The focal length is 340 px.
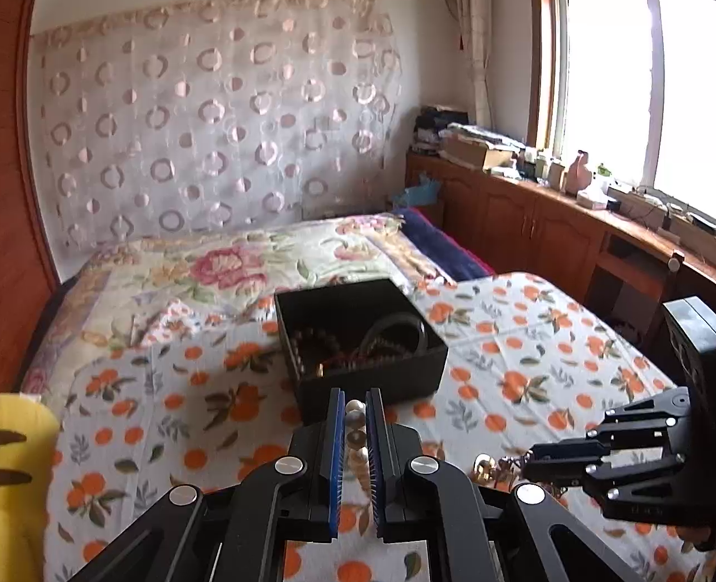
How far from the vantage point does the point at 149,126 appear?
5.014ft

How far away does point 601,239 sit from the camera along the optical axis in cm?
112.2

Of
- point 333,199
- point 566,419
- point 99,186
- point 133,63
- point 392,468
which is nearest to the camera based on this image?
point 392,468

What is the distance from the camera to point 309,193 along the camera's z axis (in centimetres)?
215.3

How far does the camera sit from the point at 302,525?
6.0 centimetres

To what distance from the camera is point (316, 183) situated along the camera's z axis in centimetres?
213.3

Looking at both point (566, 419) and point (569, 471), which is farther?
point (566, 419)

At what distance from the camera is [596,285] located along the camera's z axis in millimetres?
1241

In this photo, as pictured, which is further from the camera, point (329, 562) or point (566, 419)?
point (566, 419)

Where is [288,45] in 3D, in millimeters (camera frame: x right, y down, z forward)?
(-405, -1472, 1624)

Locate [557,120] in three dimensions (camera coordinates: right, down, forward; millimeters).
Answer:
(1220, -1070, 1650)

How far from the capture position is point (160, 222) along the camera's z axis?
1.817 metres

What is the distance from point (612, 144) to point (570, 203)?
2.039 feet

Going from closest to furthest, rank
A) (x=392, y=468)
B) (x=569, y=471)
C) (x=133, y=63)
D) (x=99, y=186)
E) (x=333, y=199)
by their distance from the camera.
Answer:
1. (x=392, y=468)
2. (x=569, y=471)
3. (x=133, y=63)
4. (x=99, y=186)
5. (x=333, y=199)

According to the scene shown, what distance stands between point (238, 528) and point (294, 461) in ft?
0.081

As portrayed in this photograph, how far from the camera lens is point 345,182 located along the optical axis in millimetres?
2186

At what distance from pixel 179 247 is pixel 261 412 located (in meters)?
1.196

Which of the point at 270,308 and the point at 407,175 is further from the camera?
the point at 407,175

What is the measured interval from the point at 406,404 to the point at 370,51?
2.243m

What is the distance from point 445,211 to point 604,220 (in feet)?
3.512

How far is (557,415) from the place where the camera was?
0.273 m

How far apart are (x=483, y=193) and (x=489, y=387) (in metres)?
1.638

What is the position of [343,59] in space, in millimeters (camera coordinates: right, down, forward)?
(-90, -1448, 1782)
